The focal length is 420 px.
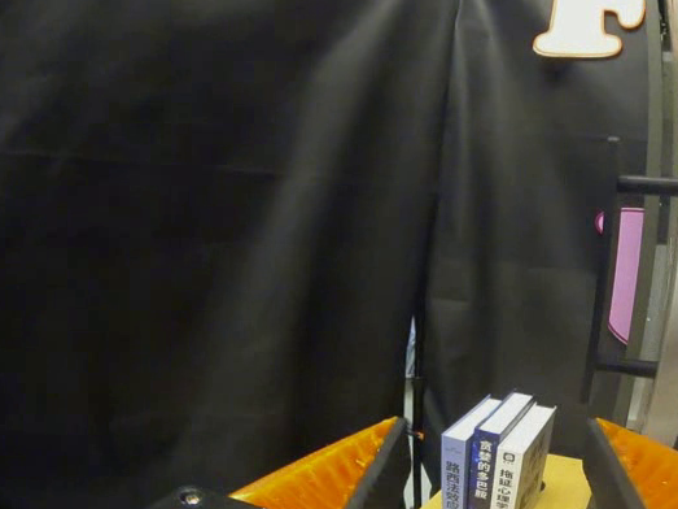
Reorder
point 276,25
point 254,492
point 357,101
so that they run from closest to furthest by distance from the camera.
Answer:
point 254,492 → point 276,25 → point 357,101

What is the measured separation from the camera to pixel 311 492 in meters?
0.098

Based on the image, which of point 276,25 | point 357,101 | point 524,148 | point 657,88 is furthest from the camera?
point 524,148

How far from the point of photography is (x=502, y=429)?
45.6cm

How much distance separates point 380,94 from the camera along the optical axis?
0.643m

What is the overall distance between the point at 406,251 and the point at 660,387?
610mm

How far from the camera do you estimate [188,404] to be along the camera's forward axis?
47.3 cm

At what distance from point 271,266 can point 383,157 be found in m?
0.283

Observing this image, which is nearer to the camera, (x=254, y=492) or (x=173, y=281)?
(x=254, y=492)

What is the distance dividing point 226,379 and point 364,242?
0.318 metres

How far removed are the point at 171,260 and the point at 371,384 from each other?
1.361ft

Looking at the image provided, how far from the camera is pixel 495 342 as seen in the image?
0.788 metres

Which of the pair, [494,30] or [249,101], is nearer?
[249,101]

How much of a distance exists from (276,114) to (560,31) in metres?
0.593

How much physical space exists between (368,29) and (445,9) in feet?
0.984

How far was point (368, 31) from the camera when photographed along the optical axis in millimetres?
599

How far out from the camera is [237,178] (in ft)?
1.653

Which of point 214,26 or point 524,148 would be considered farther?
point 524,148

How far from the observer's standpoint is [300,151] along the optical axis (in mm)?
553

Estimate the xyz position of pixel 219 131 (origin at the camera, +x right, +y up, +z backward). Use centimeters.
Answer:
(-15.7, 16.1, -47.7)

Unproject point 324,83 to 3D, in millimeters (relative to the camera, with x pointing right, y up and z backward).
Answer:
(-38, 274, -562)

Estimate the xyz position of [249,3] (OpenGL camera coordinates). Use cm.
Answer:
(-15.6, 35.6, -44.9)

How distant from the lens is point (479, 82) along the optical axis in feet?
2.493
